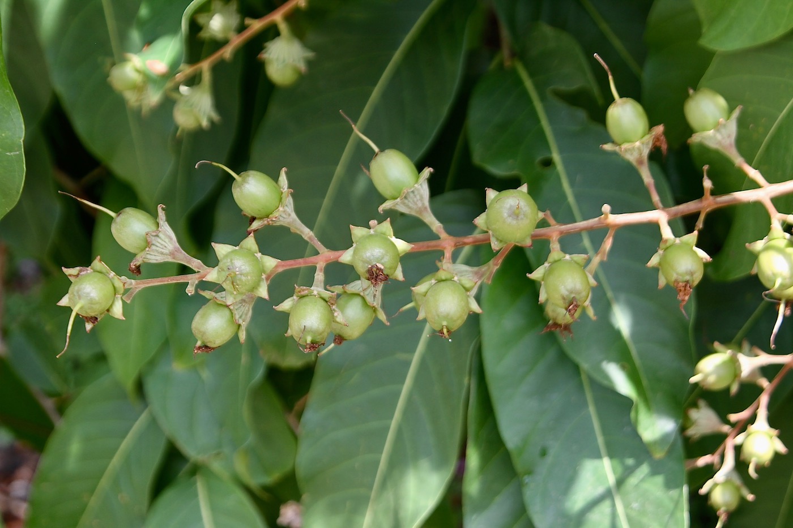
Please work out how wide the large glossy leaf at (577, 194) is. (in cm) A rough figure will do. Answer: 5 cm.
What's the biggest dimension of the large glossy leaf at (577, 194) (cm)? A rough figure will do. Answer: 15 cm.
If I'm looking through this camera, how far away is the green unripe fruit at (511, 215) (cm)? A rough figure will do. Answer: 23 cm.
